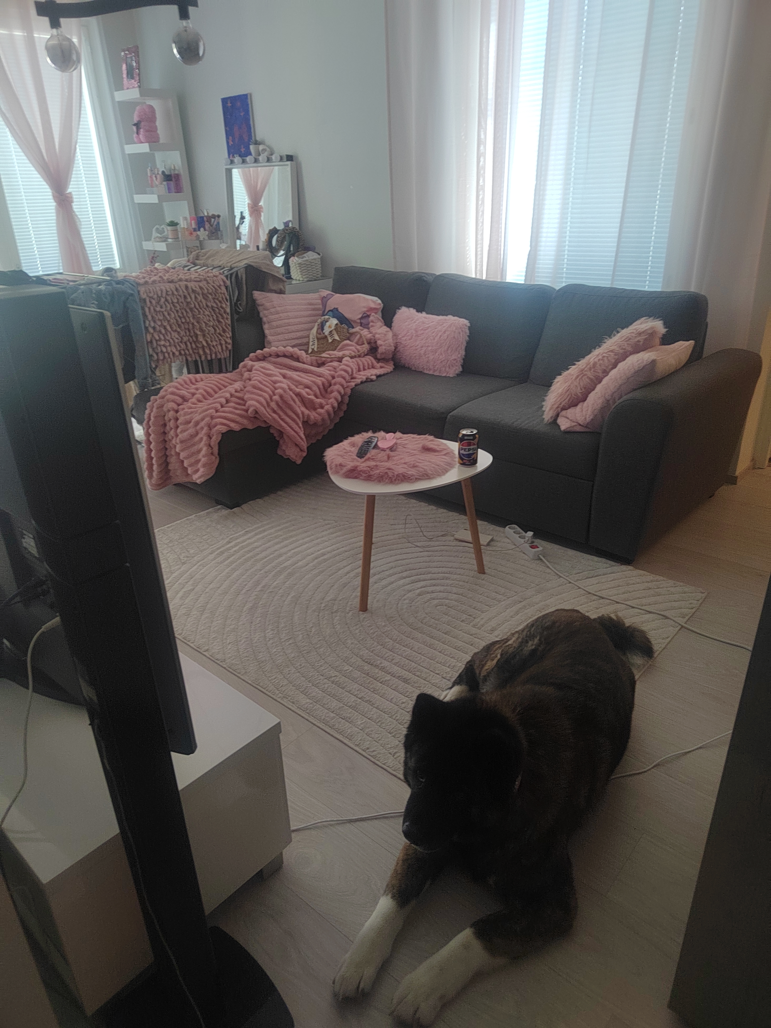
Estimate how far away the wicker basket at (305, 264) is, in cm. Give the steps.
Opposite edges: (289, 266), (321, 266)
True span ~ 20.1 cm
Span in the image = 321 - 289 = 32 px
Focal length ~ 680 px
Distance = focal length * true span / span in the image = 680 * 20.1 / 32 = 427.1 cm
